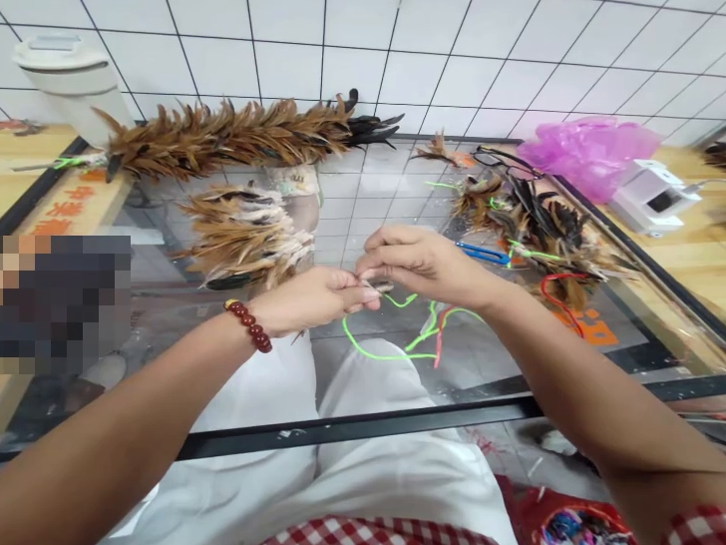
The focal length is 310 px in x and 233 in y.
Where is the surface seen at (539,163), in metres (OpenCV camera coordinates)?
(0.325, -0.266, 0.566)

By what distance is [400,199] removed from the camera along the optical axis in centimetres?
81.4

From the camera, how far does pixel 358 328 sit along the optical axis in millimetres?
1109

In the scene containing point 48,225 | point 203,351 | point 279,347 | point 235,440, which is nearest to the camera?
point 203,351

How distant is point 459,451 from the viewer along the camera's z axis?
1.530ft

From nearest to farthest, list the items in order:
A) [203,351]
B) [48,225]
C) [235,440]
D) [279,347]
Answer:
[203,351] → [235,440] → [48,225] → [279,347]

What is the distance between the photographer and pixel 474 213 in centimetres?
44.8

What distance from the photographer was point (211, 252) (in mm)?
329

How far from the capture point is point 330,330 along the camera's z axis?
109.3 centimetres

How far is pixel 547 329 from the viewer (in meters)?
0.27

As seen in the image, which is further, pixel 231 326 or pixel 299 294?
pixel 299 294

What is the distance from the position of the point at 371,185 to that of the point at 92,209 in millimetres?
542

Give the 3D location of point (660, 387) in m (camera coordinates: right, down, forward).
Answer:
(0.281, 0.141, 0.332)

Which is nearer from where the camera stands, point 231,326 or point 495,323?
point 231,326

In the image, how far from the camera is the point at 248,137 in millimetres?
414

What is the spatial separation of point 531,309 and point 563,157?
0.43m

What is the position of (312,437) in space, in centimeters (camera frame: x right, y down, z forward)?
(-3.9, 16.2, 25.6)

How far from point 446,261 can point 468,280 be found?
0.03 meters

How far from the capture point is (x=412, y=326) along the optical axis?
1.25 meters

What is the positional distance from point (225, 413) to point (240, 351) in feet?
0.85

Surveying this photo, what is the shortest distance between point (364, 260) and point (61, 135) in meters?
0.59

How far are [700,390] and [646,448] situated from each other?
0.532 feet

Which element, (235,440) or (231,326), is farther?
(235,440)
